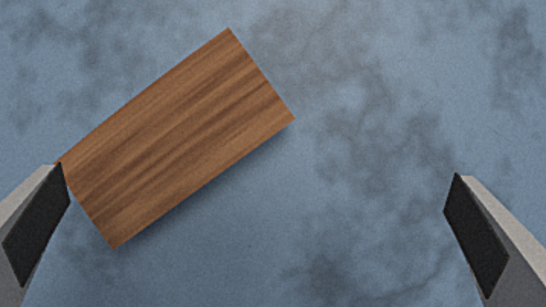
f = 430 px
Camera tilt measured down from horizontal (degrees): 85
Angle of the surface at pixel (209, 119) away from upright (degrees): 90
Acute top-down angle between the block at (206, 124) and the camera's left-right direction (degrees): 36
